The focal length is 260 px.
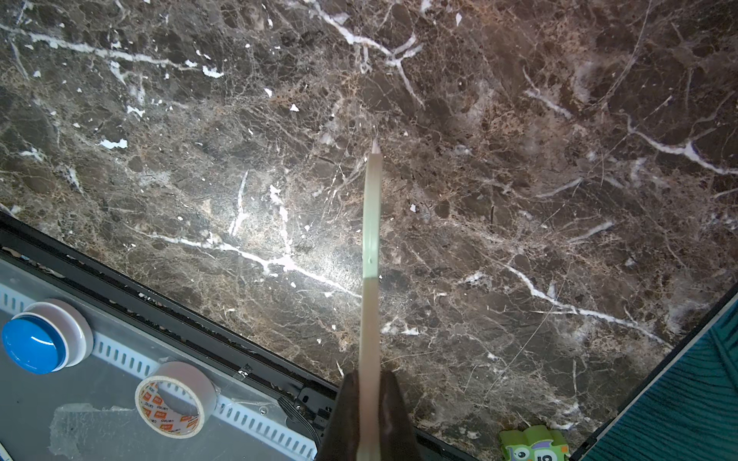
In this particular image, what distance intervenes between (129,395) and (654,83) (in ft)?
2.21

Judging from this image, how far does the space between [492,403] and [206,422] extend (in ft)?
1.18

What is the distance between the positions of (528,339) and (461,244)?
0.425 ft

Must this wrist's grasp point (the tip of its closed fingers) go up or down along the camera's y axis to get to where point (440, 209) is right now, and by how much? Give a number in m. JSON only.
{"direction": "up", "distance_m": 0.079}

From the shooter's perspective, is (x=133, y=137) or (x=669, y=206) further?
(x=133, y=137)

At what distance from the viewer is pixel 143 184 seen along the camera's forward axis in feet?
0.94

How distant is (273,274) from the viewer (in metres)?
0.30

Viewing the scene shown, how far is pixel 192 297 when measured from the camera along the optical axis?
0.32 m

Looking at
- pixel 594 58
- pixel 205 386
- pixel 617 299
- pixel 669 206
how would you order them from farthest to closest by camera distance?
pixel 205 386 > pixel 617 299 > pixel 669 206 > pixel 594 58

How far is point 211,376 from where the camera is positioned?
0.34m

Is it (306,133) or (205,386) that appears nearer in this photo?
(306,133)

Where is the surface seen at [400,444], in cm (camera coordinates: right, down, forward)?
(0.8, 4.7, 6.3)

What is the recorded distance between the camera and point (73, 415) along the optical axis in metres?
0.37

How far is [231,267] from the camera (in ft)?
0.99

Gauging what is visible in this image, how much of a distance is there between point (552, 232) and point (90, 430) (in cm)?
66.0

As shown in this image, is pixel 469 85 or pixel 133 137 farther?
pixel 133 137

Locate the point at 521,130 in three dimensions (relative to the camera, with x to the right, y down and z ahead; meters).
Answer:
(0.144, -0.095, 0.241)

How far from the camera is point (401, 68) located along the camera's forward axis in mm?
237

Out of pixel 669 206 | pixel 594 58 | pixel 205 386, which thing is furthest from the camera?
pixel 205 386

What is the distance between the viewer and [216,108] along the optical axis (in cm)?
26.0

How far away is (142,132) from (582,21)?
42.4 cm

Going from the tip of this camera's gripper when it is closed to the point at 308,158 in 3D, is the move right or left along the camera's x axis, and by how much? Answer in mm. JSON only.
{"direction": "left", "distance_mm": 58}

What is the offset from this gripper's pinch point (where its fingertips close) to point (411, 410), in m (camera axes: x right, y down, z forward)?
(0.058, 0.150, 0.232)

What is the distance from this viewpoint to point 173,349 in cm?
33.2

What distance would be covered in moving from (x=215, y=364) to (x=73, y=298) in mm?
193

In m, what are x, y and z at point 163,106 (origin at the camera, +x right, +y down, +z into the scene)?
(-0.207, -0.127, 0.264)

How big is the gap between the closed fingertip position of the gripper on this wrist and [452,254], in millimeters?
206
